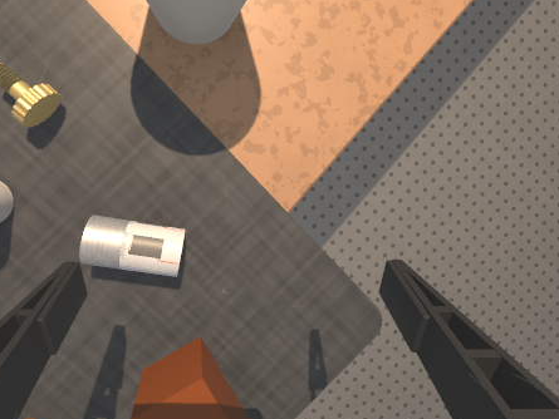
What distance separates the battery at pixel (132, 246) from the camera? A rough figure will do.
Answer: 159 mm.
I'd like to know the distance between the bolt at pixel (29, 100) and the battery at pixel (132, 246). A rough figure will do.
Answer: 86 mm.
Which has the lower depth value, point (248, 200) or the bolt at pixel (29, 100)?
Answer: The bolt at pixel (29, 100).
